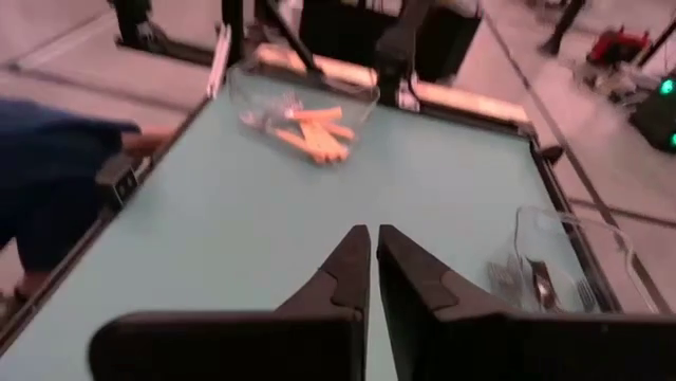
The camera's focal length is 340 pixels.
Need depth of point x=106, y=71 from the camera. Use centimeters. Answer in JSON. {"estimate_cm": 216.2}
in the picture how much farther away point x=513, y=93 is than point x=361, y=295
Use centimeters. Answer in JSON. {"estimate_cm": 307.4}
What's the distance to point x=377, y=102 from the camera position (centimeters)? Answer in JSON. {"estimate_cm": 83.8}
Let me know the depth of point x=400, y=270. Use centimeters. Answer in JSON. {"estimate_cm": 7.9}
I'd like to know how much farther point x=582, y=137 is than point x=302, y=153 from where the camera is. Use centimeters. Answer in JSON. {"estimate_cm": 215.9}
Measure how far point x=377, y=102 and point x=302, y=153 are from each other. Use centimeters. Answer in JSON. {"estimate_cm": 27.8}
